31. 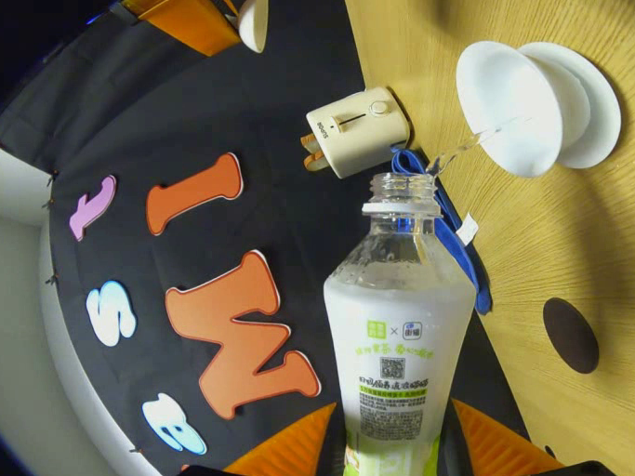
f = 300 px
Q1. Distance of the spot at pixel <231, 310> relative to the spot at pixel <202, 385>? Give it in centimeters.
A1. 19.8 cm.

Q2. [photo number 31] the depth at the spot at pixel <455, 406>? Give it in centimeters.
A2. 10.3 cm.

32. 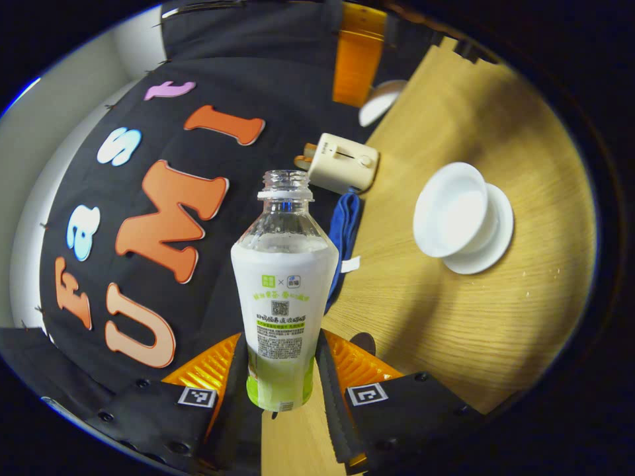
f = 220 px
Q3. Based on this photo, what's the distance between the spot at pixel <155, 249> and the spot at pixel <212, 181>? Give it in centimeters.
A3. 25.1 cm.

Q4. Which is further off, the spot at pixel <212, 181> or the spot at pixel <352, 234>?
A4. The spot at pixel <212, 181>.

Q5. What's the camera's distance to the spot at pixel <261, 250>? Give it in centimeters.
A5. 8.4 cm.

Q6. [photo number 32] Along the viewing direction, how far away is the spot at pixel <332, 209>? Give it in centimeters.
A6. 56.5 cm.

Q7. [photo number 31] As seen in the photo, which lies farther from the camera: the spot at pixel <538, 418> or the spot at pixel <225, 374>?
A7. The spot at pixel <225, 374>.

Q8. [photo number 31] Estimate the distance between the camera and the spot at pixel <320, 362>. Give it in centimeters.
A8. 47.6 cm.

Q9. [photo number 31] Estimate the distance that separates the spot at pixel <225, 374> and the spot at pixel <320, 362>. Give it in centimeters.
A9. 19.6 cm.

